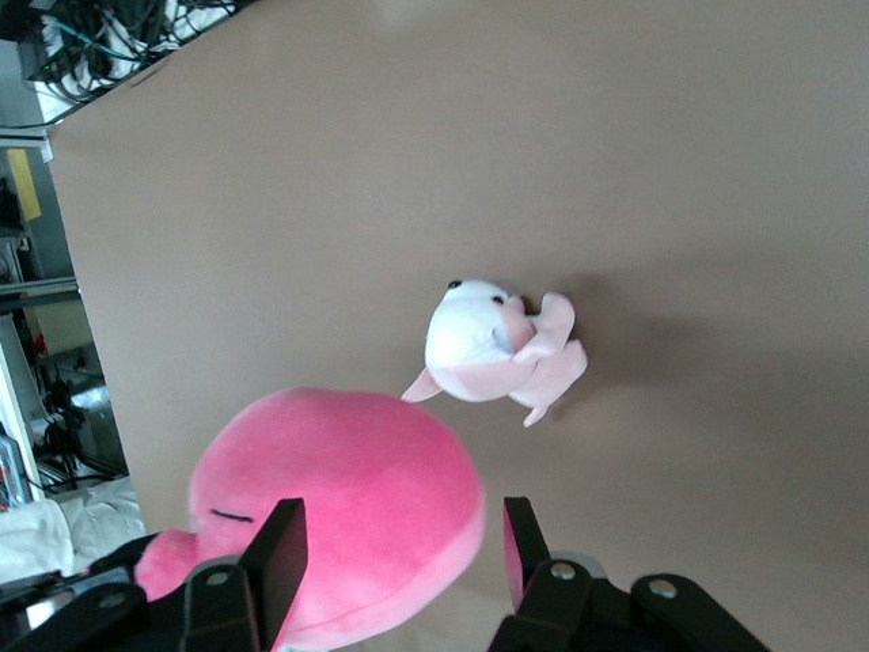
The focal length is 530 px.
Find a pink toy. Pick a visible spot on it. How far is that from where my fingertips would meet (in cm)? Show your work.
Where the fingertips would meet: pixel (403, 519), depth: about 16.4 cm
Pink toy: pixel (384, 476), depth: about 27.1 cm
Forward = object depth - fingertip depth = 27.1 - 16.4 = 10.7 cm
Right of the fingertips: about -1.7 cm
Down from the fingertips: about 1.7 cm
Distance = sqrt(forward^2 + right^2 + down^2) = sqrt(10.7^2 + (-1.7)^2 + 1.7^2) = 11.0 cm
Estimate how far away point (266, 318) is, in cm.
89.0
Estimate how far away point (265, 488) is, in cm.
26.0
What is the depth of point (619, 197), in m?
0.51
